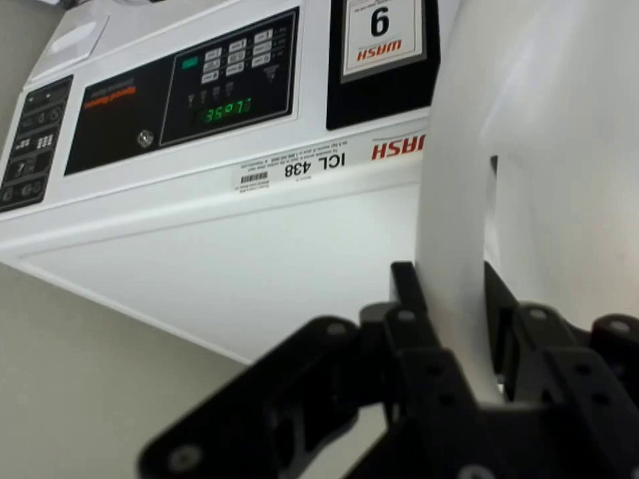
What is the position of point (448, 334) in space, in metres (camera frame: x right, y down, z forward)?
(0.038, 0.028, 0.141)

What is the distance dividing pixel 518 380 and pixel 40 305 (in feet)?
2.704

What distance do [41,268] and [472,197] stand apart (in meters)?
0.686

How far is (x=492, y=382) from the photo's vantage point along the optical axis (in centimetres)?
13.7

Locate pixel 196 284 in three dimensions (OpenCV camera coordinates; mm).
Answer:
(-171, 62, 691)

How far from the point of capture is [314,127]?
1.446ft

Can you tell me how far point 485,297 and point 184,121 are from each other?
17.94 inches

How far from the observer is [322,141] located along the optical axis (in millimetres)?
431

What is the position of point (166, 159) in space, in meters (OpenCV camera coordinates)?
(-0.161, -0.084, 0.526)

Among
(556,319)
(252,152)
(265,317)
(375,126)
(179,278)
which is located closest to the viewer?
(556,319)

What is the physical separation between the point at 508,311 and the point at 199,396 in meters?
1.040

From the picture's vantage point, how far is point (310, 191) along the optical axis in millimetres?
439

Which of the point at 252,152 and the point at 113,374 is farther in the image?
the point at 113,374

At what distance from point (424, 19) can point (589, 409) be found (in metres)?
0.410

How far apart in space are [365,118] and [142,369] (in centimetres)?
73.8

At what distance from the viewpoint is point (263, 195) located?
45.6 cm

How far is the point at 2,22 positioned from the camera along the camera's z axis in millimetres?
768

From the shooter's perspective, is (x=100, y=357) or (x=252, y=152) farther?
(x=100, y=357)

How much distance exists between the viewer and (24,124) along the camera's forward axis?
2.295 feet

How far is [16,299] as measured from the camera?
0.760 meters

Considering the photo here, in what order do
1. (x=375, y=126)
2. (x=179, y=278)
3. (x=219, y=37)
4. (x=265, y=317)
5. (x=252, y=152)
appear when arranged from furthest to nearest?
(x=265, y=317)
(x=179, y=278)
(x=219, y=37)
(x=252, y=152)
(x=375, y=126)

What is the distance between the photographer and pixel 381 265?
0.576m
